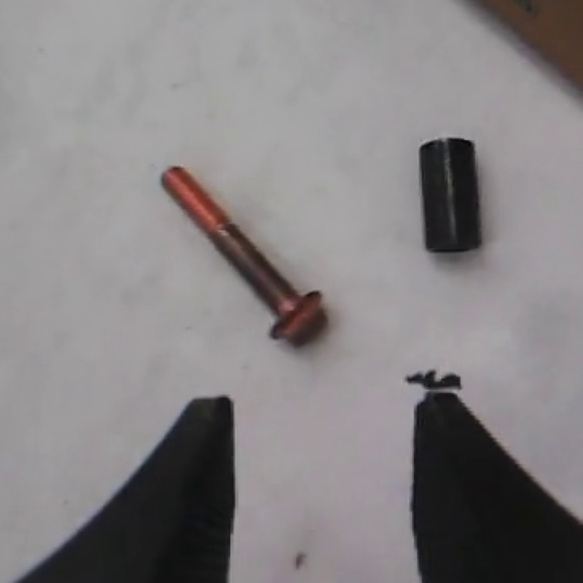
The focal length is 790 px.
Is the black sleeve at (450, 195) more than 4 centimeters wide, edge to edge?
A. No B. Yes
A
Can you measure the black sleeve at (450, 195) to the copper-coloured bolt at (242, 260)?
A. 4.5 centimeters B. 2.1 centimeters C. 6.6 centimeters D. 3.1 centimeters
C
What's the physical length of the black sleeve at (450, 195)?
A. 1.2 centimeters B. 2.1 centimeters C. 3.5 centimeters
C
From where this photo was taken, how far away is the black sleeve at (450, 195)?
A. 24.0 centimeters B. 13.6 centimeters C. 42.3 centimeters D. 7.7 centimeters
A
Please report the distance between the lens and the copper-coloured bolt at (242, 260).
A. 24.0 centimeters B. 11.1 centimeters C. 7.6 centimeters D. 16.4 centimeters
A
